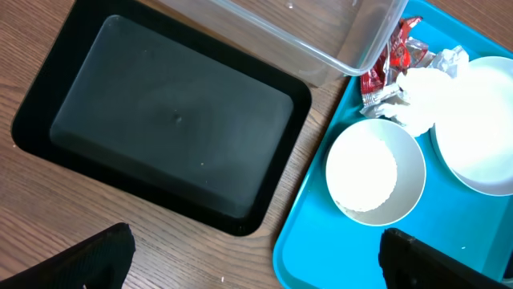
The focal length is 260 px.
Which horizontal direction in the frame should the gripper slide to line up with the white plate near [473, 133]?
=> right
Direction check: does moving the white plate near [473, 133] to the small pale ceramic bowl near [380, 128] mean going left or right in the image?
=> left
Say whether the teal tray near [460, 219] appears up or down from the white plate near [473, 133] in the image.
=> down
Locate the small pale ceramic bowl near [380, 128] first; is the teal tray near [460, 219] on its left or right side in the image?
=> right
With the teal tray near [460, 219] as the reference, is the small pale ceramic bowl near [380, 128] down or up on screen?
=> up
